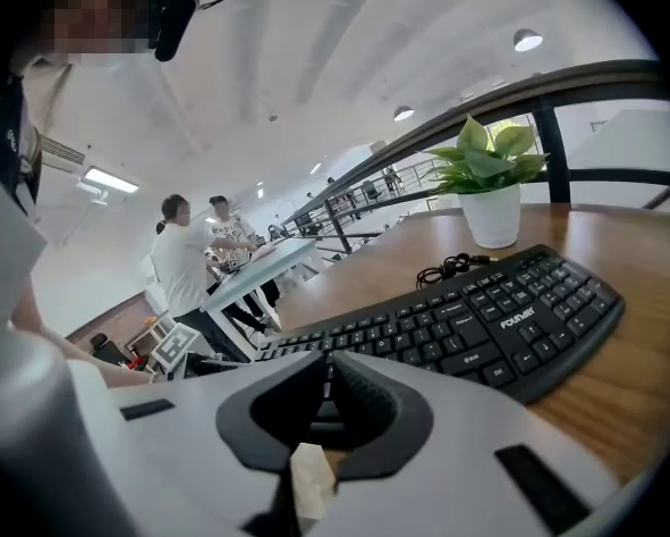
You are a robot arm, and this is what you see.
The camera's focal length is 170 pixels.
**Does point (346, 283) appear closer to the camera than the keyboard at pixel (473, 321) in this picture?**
no

